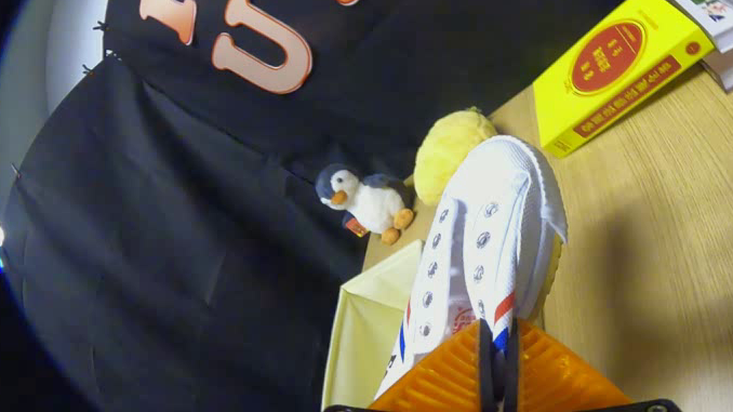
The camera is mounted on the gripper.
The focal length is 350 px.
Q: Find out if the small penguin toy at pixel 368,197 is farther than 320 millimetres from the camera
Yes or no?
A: Yes.
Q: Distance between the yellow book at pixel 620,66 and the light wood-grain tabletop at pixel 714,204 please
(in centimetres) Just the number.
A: 22.8
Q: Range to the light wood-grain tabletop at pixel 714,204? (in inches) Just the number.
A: 7.7
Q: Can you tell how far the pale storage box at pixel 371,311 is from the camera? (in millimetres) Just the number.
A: 448
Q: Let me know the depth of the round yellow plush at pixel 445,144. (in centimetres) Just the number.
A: 50.7
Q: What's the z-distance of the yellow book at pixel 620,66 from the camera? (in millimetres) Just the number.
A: 307
